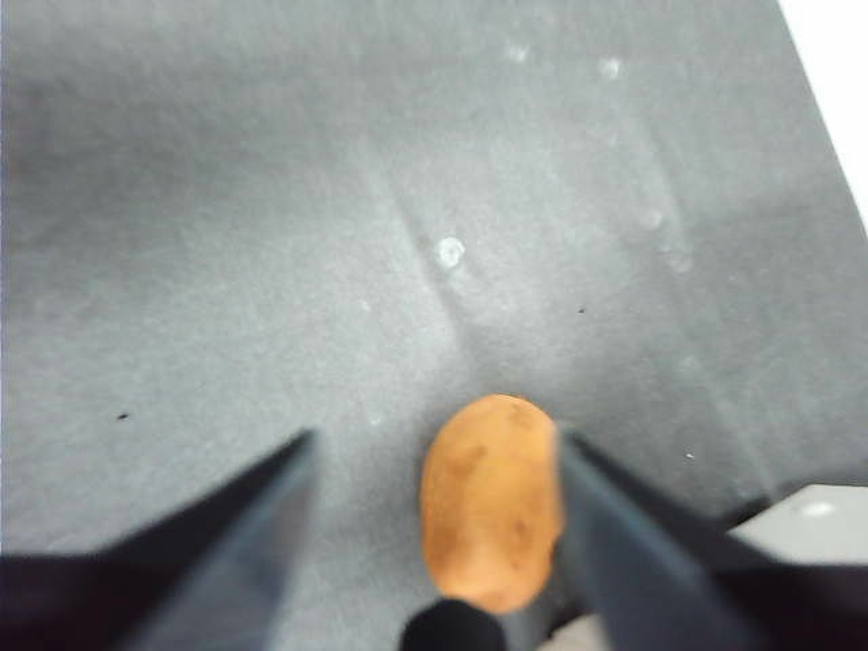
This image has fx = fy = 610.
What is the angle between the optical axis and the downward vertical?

25 degrees.

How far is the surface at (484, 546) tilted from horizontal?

24 degrees.

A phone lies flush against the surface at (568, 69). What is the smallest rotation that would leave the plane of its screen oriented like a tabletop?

0 degrees.

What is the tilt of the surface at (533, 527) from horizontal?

8 degrees.

